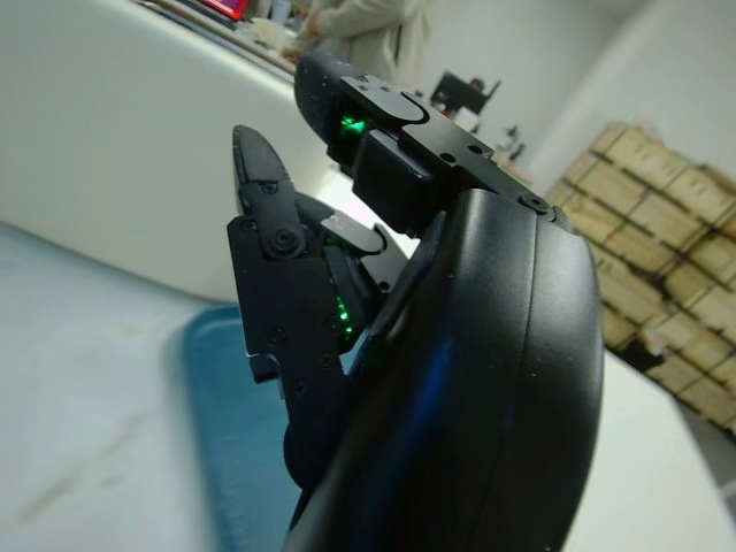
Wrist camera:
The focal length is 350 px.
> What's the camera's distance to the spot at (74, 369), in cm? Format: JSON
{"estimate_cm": 18.8}
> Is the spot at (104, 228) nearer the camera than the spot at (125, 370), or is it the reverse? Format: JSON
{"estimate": "spot at (125, 370)"}
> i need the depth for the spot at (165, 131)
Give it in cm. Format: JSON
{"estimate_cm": 20.0}
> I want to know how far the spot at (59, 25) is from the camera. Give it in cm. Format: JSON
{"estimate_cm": 17.0}
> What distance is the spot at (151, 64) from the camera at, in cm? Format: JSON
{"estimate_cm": 18.1}
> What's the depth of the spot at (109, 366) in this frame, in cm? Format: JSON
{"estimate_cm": 19.8}
